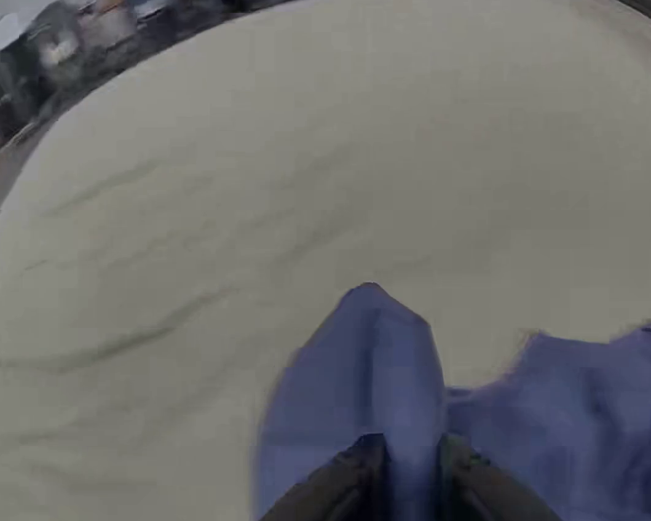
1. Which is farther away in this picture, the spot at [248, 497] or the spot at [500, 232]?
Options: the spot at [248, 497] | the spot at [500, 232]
the spot at [500, 232]
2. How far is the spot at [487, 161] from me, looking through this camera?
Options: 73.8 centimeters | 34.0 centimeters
34.0 centimeters
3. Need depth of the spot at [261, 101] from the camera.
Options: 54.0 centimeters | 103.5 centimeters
54.0 centimeters
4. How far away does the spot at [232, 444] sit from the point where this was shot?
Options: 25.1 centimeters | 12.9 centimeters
25.1 centimeters
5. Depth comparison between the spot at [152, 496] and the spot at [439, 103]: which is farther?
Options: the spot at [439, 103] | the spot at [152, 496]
the spot at [439, 103]
